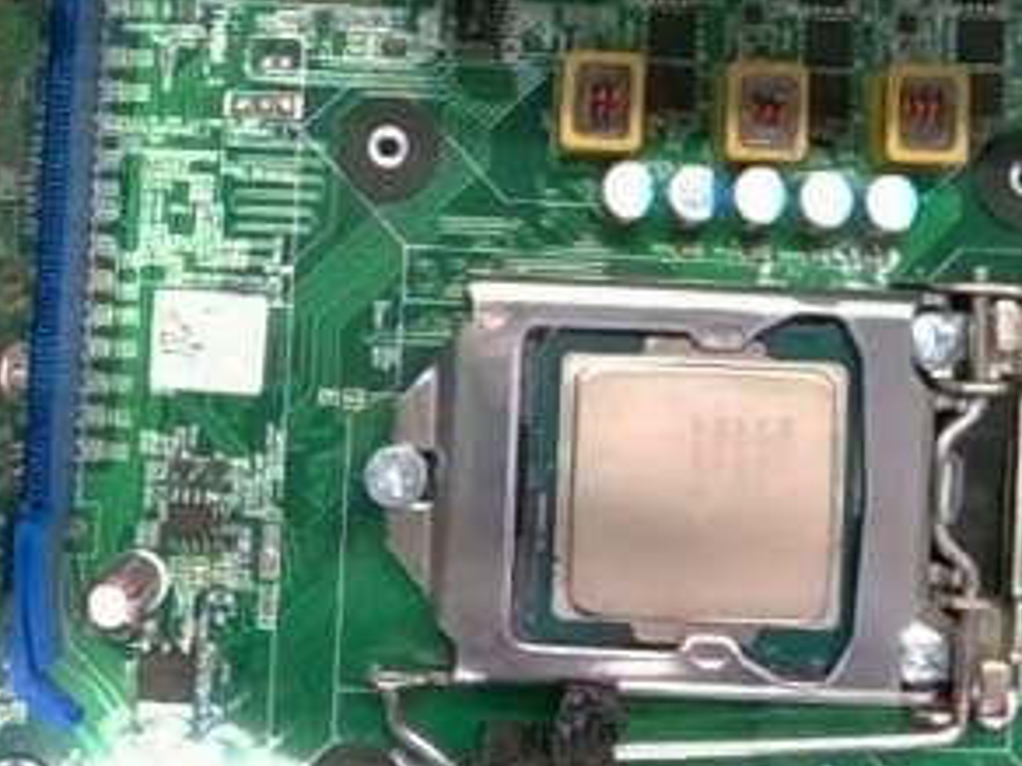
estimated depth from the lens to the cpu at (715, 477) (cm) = 15.6
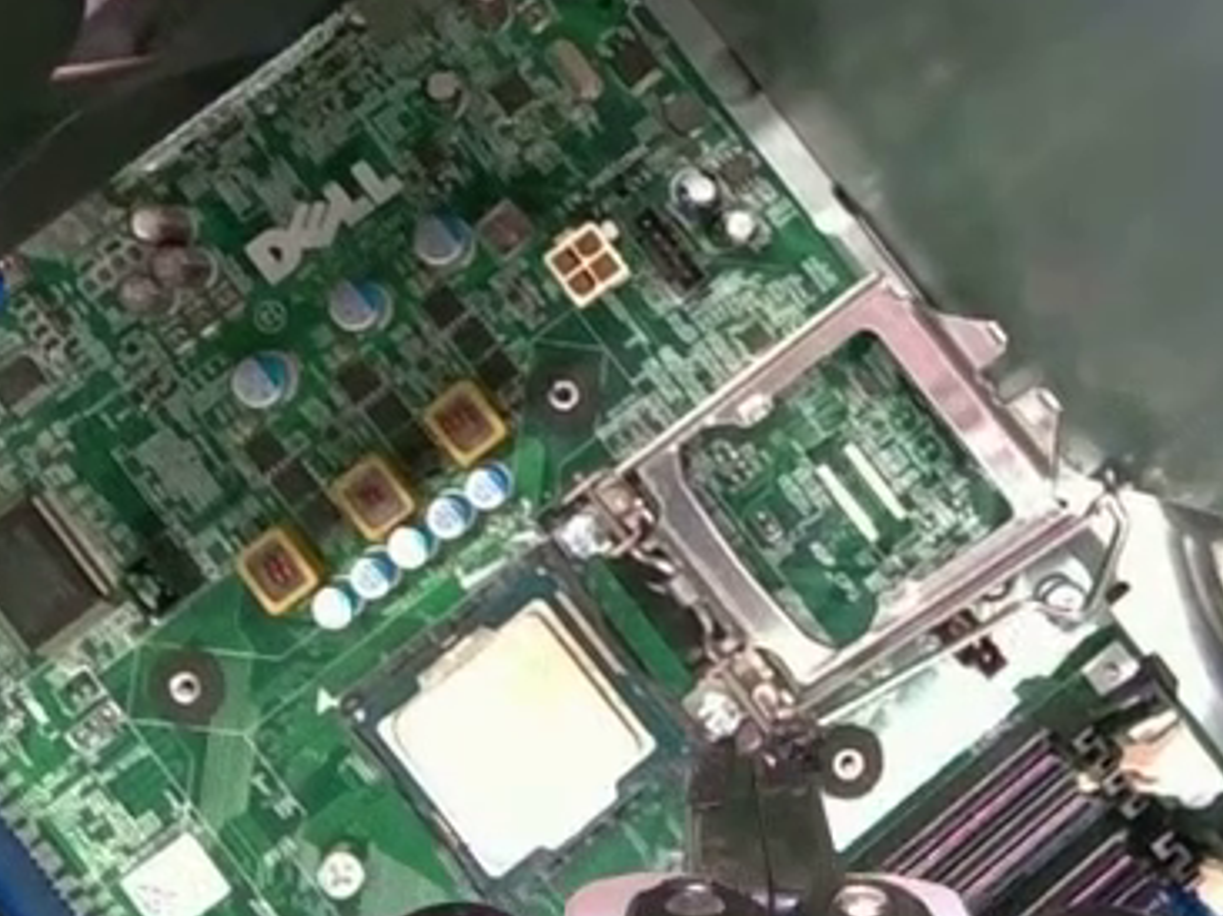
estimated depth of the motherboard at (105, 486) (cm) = 20.9
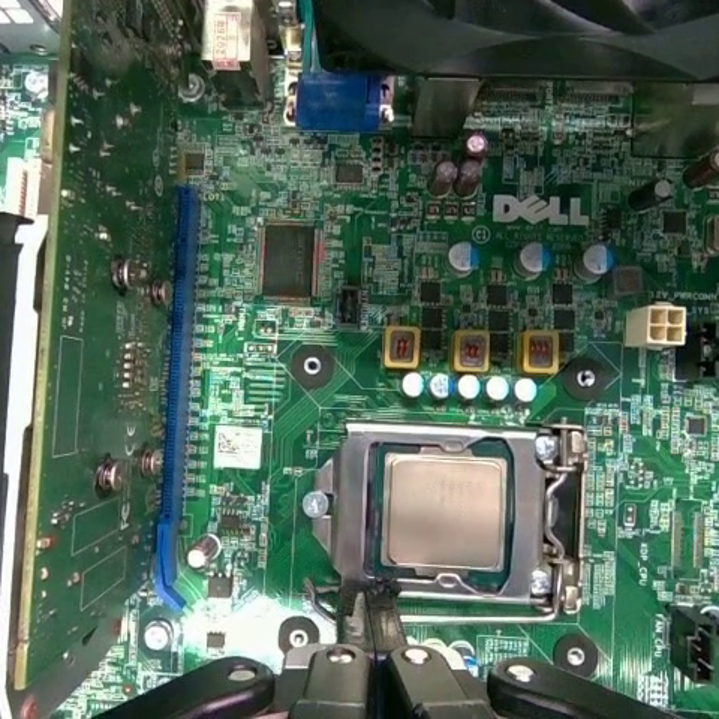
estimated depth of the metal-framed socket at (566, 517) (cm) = 15.9
